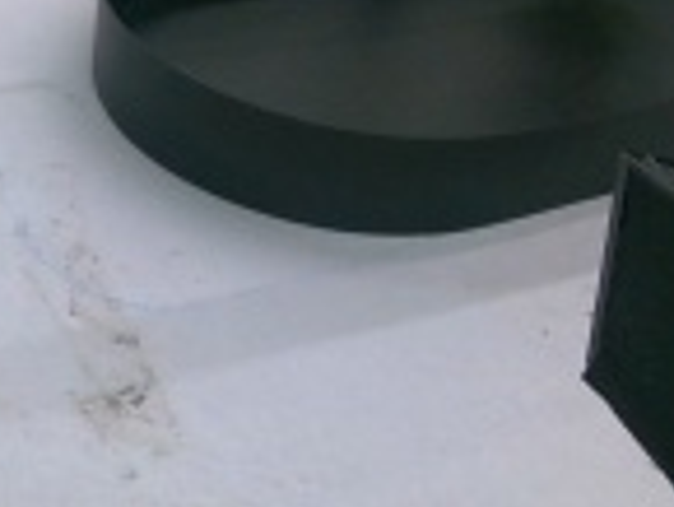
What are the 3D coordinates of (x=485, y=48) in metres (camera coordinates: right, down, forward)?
(0.049, -0.070, 0.356)

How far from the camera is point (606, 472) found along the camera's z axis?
217mm

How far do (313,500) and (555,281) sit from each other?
98 millimetres

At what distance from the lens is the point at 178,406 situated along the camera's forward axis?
0.675 feet

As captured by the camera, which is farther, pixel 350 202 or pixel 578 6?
pixel 578 6

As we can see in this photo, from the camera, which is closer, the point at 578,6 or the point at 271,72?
the point at 271,72

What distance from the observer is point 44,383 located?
202 mm

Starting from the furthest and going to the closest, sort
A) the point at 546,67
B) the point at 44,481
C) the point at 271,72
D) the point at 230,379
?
the point at 546,67
the point at 271,72
the point at 230,379
the point at 44,481

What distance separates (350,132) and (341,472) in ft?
0.270

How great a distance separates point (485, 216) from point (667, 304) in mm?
172

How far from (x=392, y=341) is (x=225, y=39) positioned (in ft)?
0.455

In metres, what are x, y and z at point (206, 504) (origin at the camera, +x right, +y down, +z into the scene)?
(-0.025, 0.047, 0.189)

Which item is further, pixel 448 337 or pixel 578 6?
pixel 578 6

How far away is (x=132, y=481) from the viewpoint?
18.9cm

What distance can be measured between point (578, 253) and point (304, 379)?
0.301ft

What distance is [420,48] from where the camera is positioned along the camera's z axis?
348 mm

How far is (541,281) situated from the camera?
262mm

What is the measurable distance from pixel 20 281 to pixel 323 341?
0.229ft

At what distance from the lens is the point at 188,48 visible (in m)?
0.317

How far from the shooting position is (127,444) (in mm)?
195

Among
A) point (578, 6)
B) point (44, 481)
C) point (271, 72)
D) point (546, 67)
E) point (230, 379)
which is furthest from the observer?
point (578, 6)

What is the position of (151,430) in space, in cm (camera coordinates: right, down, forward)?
(-3.7, 3.5, 19.9)

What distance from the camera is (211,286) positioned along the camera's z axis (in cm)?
23.6
